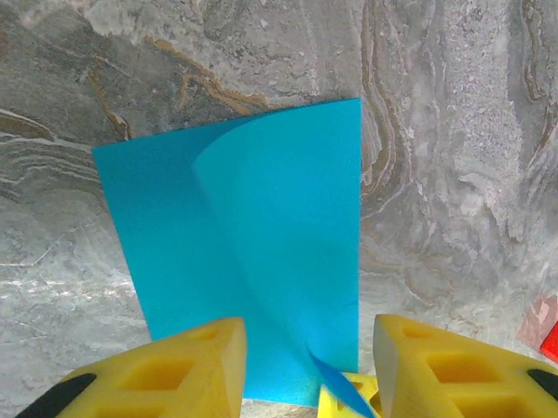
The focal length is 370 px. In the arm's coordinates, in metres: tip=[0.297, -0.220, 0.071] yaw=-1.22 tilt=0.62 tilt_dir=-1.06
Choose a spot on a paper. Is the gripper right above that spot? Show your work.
Paper: pixel (235, 213)
Going straight down, the gripper lands at: (221, 248)
Error right in the picture ≈ 0.007 m
Error up in the picture ≈ 0.012 m
Picture right, in the arm's axes = (cos(yaw), sin(yaw)) = (cos(-1.22), sin(-1.22)) = (0.344, -0.939)
Picture up, in the arm's axes = (-sin(yaw), cos(yaw)) = (0.939, 0.344)
Move = error right · picture right + error up · picture up = 0.007 · (0.344, -0.939) + 0.012 · (0.939, 0.344) = (0.014, -0.002) m
Goal = tip + move = (0.297, -0.220) + (0.014, -0.002) = (0.311, -0.222) m
Distance to move = √(0.014² + (-0.002)²) = 0.014 m
Lined up (within 0.02 m)? 0.014 < 0.02, so yes
